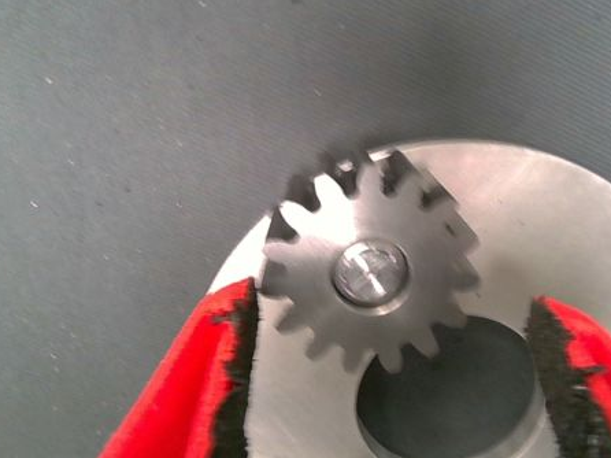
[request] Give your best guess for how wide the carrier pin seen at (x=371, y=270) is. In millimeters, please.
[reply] That'd be about 13 mm.
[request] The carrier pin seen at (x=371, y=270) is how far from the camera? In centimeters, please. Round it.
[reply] Roughly 9 cm from the viewpoint.
